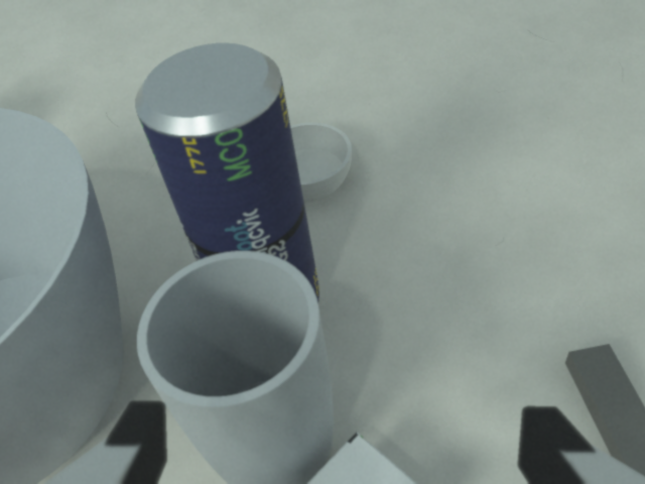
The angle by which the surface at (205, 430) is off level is 90°.
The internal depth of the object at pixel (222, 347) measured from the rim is 8.3 centimetres.
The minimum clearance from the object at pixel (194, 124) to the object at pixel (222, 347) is 1.5 centimetres.
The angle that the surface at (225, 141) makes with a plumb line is 0°.
